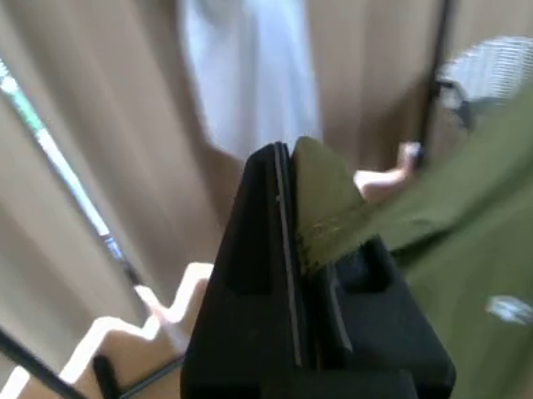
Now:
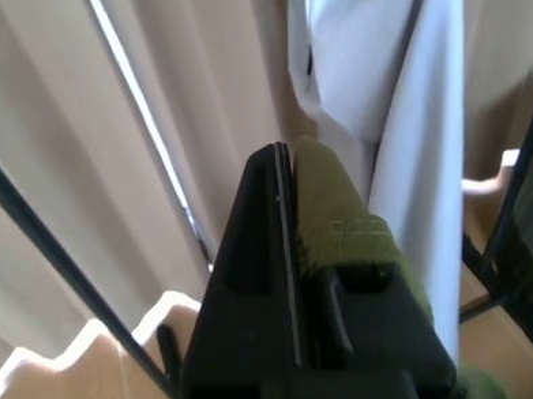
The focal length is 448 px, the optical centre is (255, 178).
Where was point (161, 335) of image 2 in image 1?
[97, 364]
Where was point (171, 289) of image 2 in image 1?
[103, 315]
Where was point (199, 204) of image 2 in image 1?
[119, 230]
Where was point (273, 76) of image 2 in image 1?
[179, 100]
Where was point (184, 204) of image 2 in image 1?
[103, 231]
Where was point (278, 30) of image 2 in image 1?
[178, 57]
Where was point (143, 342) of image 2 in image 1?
[78, 373]
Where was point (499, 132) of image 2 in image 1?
[403, 132]
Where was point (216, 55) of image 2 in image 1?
[119, 83]
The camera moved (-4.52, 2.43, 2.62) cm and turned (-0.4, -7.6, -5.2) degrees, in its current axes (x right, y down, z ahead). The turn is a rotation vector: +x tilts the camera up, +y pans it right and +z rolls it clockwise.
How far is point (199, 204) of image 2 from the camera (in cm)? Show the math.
Match in image 1: (119, 230)
Lens distortion: small
Corrected for the turn = (119, 230) rotated by (0.4, 7.6, 5.2) degrees = (178, 216)
Shift in x = 178 − 199 = -21 px
Pixels from centre = 178 − 255 = -77 px
Depth = (focal length × move right − pixels from centre × move ahead) / shift = (448 × (-4.52) − (-77) × 2.62) / (-21) = (-2024.96 − (-201.74)) / (-21) = -1823.22 / (-21) = 86.8 cm
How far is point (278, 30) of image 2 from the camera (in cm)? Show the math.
Match in image 1: (178, 57)
Lens distortion: small
Corrected for the turn = (178, 57) rotated by (0.4, 7.6, 5.2) degrees = (249, 51)
Shift in x = 249 − 278 = -29 px
Pixels from centre = 249 − 255 = -6 px
Depth = (focal length × move right − pixels from centre × move ahead) / shift = (448 × (-4.52) − (-6) × 2.62) / (-29) = (-2024.96 − (-15.72)) / (-29) = -2009.24 / (-29) = 69.3 cm
